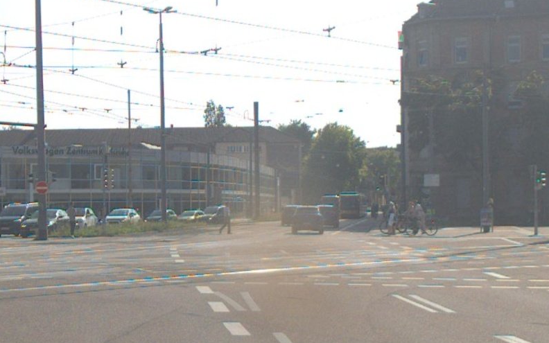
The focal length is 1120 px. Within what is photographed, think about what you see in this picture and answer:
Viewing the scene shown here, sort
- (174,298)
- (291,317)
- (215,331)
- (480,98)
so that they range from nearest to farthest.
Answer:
1. (215,331)
2. (291,317)
3. (174,298)
4. (480,98)

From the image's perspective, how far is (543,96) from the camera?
266ft

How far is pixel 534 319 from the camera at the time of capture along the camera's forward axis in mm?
16769

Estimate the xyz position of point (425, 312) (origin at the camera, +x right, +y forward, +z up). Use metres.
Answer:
(2.27, 17.30, -2.05)

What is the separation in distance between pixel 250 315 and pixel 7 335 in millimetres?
4077

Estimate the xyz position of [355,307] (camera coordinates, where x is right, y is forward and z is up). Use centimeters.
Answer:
(130, 1830, -210)

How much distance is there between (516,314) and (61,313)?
6.86 metres

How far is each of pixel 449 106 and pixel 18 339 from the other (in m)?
69.3

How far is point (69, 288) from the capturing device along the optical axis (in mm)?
20499

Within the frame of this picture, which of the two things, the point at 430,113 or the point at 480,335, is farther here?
the point at 430,113

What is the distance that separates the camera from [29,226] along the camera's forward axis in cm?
5879

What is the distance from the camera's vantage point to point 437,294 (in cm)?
2047

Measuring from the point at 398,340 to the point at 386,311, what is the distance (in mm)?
3409

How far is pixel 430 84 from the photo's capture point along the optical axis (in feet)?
268

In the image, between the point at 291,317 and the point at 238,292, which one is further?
the point at 238,292

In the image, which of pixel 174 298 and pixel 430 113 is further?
pixel 430 113

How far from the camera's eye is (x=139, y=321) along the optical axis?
1536 centimetres

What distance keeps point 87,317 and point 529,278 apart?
11.9 meters

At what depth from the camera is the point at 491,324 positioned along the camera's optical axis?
15853 millimetres

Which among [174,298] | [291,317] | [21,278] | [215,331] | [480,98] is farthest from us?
[480,98]

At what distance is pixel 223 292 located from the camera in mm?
20110

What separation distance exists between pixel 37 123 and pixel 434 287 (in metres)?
35.0

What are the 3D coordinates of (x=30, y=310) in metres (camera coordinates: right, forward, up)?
(-3.71, 16.70, -2.01)
